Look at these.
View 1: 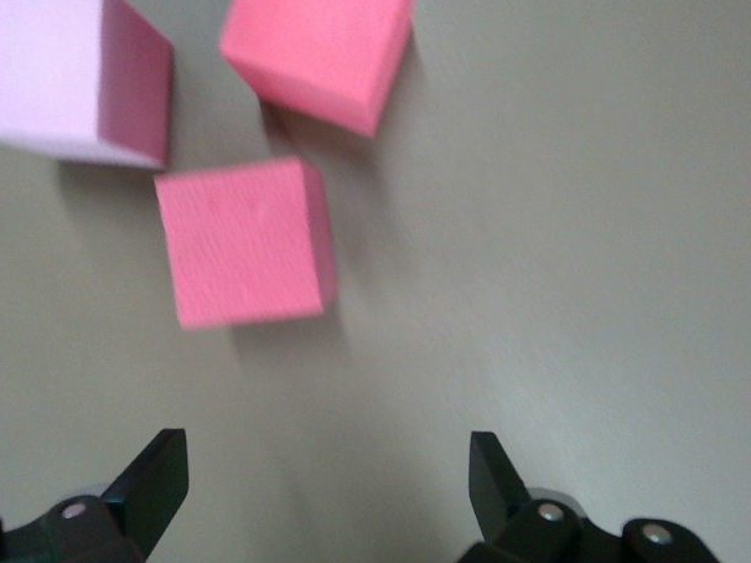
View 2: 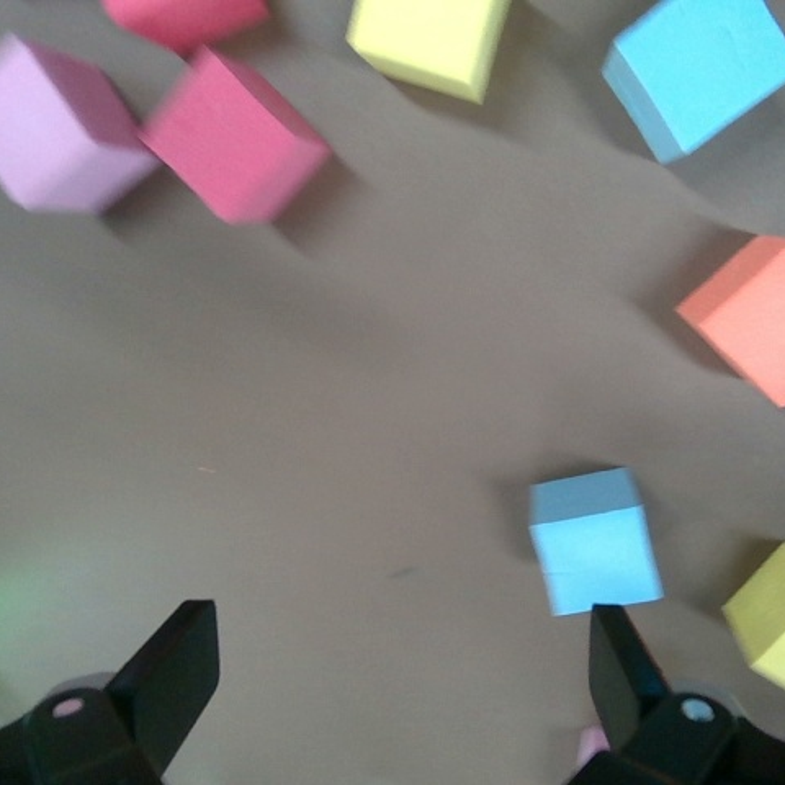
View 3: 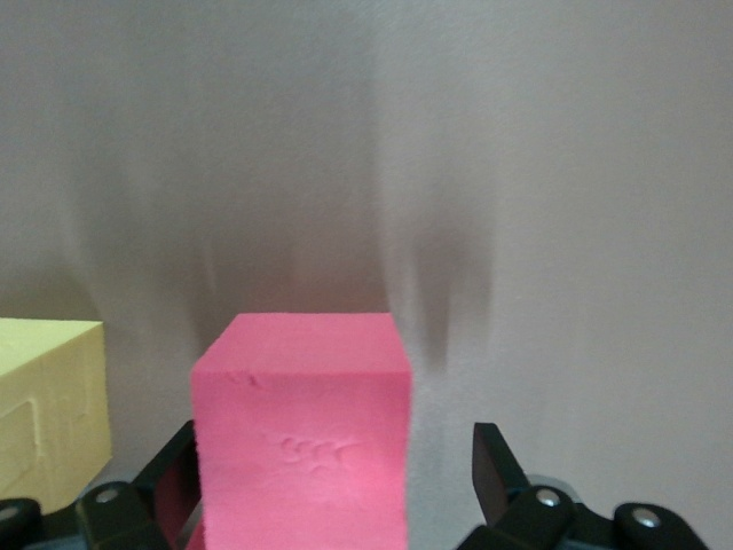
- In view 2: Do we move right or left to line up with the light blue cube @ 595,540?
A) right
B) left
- A) right
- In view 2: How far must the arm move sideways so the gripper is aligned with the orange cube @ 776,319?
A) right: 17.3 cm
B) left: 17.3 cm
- A) right: 17.3 cm
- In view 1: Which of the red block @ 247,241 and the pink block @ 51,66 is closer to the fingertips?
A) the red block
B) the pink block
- A) the red block
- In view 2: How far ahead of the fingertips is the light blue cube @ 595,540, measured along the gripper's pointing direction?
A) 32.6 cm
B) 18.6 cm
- B) 18.6 cm
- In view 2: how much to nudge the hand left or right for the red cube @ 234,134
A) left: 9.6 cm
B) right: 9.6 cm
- A) left: 9.6 cm
